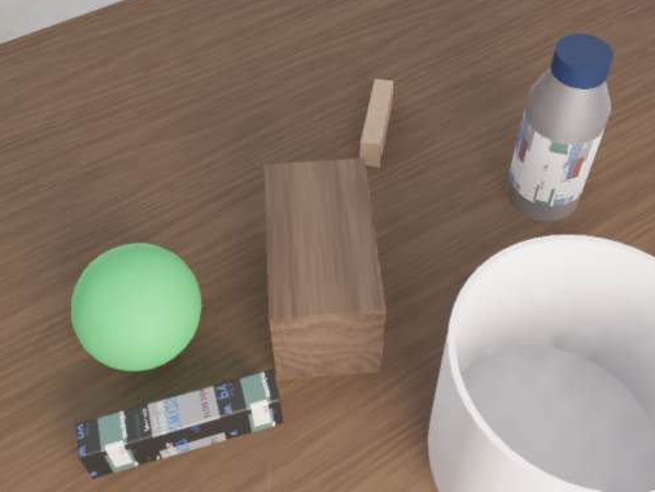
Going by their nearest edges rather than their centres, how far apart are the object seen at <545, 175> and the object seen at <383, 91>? 8 centimeters
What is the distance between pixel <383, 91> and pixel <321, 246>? 17 centimeters
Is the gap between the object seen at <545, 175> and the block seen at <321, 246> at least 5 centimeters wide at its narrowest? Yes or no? Yes
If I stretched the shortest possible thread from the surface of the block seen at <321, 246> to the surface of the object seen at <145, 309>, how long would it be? 4 centimeters
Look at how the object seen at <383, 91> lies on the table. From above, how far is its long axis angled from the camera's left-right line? 79°
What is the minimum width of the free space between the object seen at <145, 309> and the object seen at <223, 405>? 2 centimeters
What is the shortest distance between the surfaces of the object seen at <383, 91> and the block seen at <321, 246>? 5 centimeters
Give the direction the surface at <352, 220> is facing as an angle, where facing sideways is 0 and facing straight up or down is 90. 90°
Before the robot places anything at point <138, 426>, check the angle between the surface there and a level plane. 0°
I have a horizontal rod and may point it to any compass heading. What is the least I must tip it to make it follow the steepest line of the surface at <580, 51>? 0°
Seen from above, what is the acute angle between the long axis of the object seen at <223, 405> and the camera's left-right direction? 16°
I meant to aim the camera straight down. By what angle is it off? 36°
